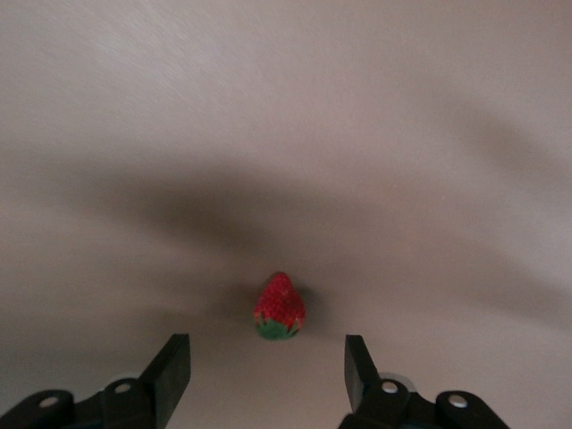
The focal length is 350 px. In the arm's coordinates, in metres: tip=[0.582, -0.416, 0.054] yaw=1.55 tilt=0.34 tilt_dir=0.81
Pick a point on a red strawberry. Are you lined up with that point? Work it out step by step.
Red strawberry: pixel (279, 310)
Going straight down, the gripper lands at: (249, 293)
Gap right in the image ≈ 0.014 m
Gap up in the image ≈ -0.002 m
Image right, in the arm's axes = (cos(yaw), sin(yaw)) = (cos(1.55), sin(1.55)) = (0.021, 1.000)
Image up, in the arm's axes = (-sin(yaw), cos(yaw)) = (-1.000, 0.021)
Move = gap right · image right + gap up · image up = 0.014 · (0.021, 1.000) + (-0.002) · (-1.000, 0.021) = (0.002, 0.014) m
New position = tip + move = (0.582, -0.416) + (0.002, 0.014) = (0.584, -0.402) m
Length of the move = √(0.002² + 0.014²) = 0.014 m
Lined up (within 0.02 m)? 0.014 < 0.02, so yes
